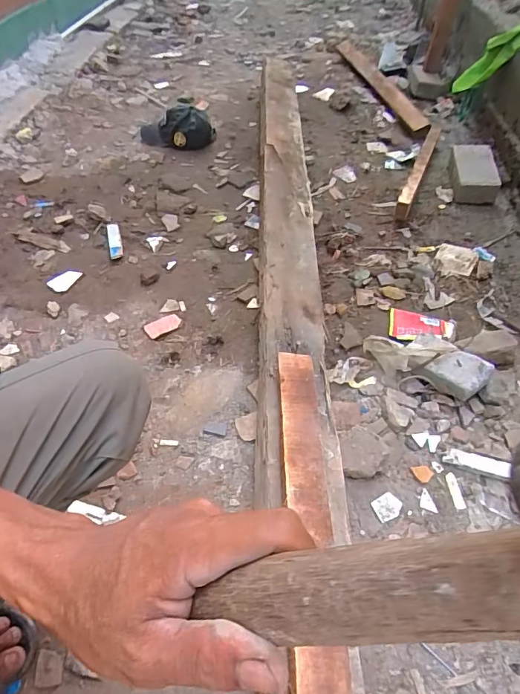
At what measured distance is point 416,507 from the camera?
0.680 metres

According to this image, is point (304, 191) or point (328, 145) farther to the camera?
point (328, 145)

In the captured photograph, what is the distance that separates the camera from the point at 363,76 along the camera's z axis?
70.88 inches

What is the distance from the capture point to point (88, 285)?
1052mm

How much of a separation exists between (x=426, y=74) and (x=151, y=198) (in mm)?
1335

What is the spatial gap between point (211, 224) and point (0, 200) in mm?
677

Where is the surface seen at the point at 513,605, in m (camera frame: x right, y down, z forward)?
(0.058, 0.059, 0.099)

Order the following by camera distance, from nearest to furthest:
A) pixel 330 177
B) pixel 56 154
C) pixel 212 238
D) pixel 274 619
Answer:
pixel 274 619 → pixel 212 238 → pixel 330 177 → pixel 56 154

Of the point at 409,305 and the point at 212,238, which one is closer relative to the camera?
the point at 409,305

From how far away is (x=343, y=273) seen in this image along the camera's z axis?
106.6 cm

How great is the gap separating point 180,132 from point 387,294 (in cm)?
97.6

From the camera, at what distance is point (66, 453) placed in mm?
421

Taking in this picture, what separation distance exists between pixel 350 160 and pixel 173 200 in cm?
60.3

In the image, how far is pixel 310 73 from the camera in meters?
2.043

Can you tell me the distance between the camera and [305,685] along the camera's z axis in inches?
16.75

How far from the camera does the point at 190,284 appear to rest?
1.047m

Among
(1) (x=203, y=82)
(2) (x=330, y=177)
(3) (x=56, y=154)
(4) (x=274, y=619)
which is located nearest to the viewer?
(4) (x=274, y=619)

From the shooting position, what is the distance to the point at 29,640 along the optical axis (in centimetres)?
56.3

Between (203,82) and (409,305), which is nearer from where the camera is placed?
(409,305)

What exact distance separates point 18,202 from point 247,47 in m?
1.714

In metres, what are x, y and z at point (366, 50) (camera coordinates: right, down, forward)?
(0.558, -1.554, 2.281)

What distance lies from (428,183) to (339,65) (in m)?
1.113

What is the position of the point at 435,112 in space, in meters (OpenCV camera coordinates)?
(0.688, -0.918, 1.705)
